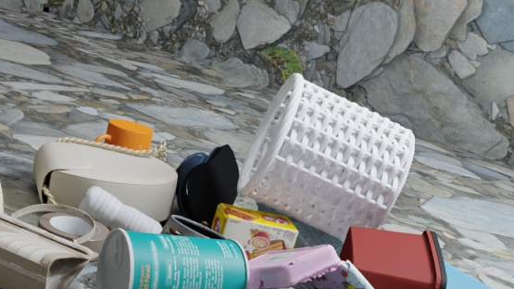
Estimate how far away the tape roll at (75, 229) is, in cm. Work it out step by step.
Opposite edges: (44, 212), (105, 240)
Actual size ≈ 8.6 cm
Apparent size = √((105 − 44)² + (240 − 212)²) = 67 px
Focal length ≈ 850 px
Depth = focal length × actual size ÷ apparent size = 850 × 8.6 ÷ 67 = 109.1 cm
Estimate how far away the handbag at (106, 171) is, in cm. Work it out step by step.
Opposite edges: (33, 166), (175, 189)
Actual size ≈ 21.7 cm
Apparent size = √((175 − 33)² + (189 − 166)²) = 144 px
Depth = focal length × actual size ÷ apparent size = 850 × 21.7 ÷ 144 = 128.1 cm
